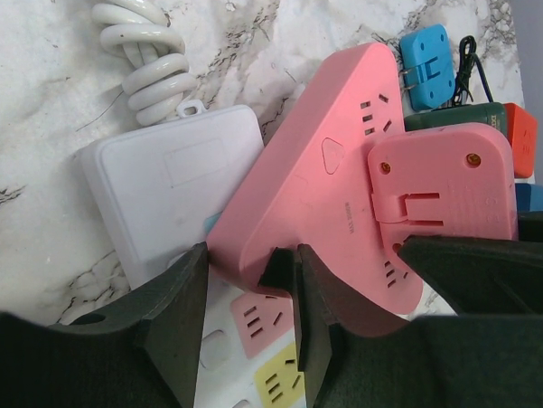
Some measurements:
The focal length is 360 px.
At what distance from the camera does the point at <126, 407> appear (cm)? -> 6.4 centimeters
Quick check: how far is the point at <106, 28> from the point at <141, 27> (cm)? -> 1.4 centimeters
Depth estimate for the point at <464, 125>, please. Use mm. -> 139 millimeters
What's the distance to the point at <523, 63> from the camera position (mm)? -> 480 millimeters
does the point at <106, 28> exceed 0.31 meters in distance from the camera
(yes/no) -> no
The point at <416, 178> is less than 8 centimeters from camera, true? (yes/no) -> no
